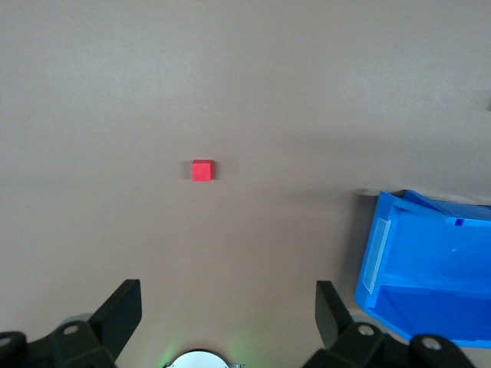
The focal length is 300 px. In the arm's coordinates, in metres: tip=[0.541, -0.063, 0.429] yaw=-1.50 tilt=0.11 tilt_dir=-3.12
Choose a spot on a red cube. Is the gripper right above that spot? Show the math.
Red cube: pixel (202, 168)
Going straight down, the gripper lands at: (243, 176)
Gap right in the picture ≈ -0.076 m
Gap up in the picture ≈ 0.022 m
Picture right, in the arm's axes = (cos(yaw), sin(yaw)) = (cos(-1.50), sin(-1.50)) = (0.071, -0.997)
Picture up, in the arm's axes = (-sin(yaw), cos(yaw)) = (0.997, 0.071)
Move = gap right * picture right + gap up * picture up = -0.076 * (0.071, -0.997) + 0.022 * (0.997, 0.071) = (0.017, 0.077) m
Goal = tip + move = (0.541, -0.063) + (0.017, 0.077) = (0.558, 0.014) m
Distance to move = sqrt(0.017^2 + 0.077^2) = 0.079 m
Lined up (within 0.02 m)? 0.079 >= 0.02, so no
